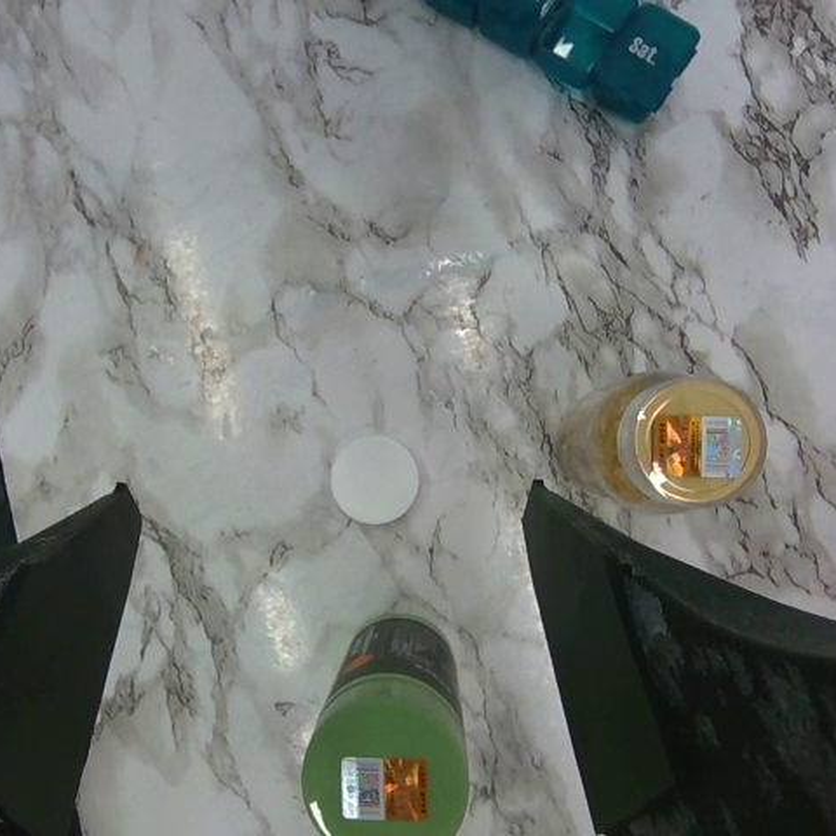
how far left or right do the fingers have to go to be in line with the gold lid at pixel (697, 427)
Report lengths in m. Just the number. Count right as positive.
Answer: 0.107
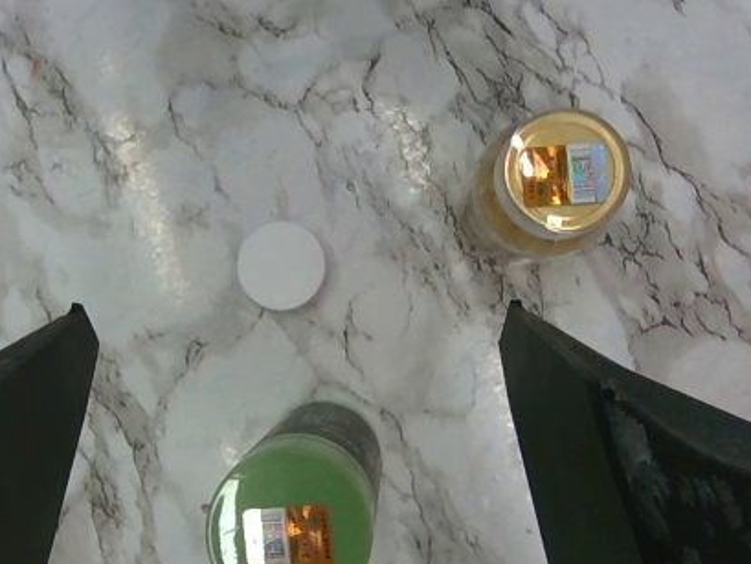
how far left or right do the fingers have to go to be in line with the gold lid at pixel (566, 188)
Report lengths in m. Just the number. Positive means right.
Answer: 0.080
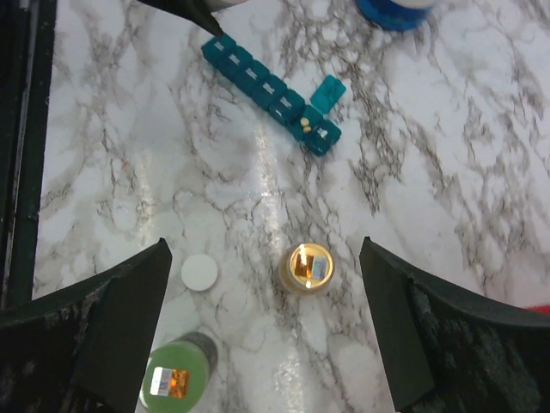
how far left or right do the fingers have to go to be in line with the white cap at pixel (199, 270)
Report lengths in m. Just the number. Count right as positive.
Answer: -0.075
